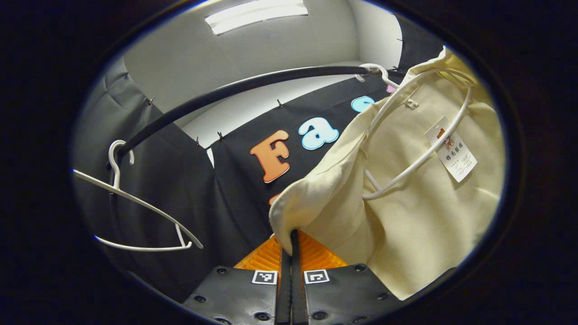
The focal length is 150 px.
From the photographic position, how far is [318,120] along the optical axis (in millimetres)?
894

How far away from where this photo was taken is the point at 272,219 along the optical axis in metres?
0.103

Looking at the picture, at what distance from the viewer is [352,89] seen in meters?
0.912

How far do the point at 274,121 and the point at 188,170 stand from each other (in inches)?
28.11

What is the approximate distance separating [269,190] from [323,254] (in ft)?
2.402

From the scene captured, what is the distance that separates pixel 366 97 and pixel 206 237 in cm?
139.8

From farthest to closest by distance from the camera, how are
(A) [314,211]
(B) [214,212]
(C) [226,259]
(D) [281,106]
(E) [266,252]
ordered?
(D) [281,106]
(B) [214,212]
(C) [226,259]
(A) [314,211]
(E) [266,252]

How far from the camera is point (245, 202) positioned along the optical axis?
81.7 cm

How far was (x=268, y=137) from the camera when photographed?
975 millimetres

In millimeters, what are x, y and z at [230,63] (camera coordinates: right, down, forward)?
(-691, -1348, 1183)

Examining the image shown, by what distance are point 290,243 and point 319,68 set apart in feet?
0.786

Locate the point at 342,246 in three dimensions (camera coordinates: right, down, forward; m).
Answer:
(0.073, 0.128, 0.158)

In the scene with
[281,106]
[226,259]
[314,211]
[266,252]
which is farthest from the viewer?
[281,106]

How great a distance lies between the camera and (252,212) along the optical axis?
78.4 centimetres

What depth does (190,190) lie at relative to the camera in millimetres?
650

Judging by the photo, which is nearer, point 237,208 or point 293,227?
point 293,227

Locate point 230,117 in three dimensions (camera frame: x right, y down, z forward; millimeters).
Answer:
(-736, -667, 1610)

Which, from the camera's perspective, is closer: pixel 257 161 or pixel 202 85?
pixel 257 161

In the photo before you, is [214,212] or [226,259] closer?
[226,259]

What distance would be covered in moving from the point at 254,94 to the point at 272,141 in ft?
3.955

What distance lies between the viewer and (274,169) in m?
0.847

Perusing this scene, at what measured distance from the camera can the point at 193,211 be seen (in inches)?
22.78

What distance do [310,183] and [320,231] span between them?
8.2 centimetres
